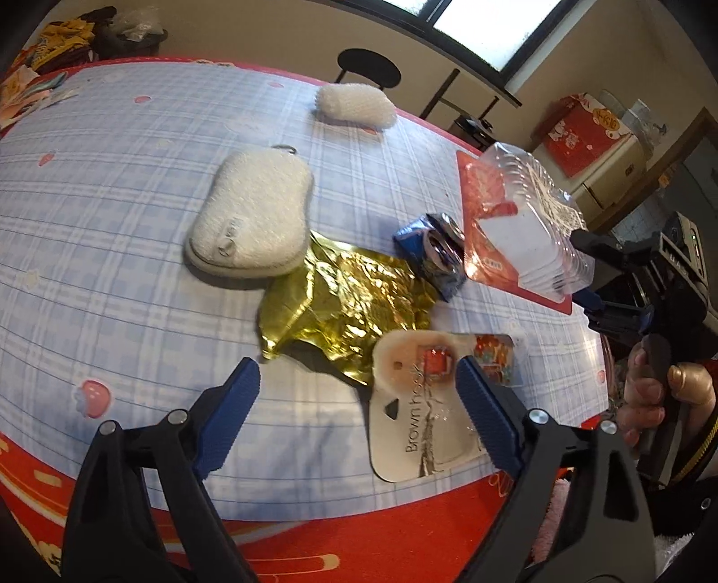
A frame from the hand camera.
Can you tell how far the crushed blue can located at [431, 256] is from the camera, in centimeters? approximately 23.2 cm
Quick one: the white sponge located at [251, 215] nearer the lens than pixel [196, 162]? yep
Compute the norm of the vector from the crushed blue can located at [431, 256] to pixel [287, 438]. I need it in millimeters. approximately 181 mm
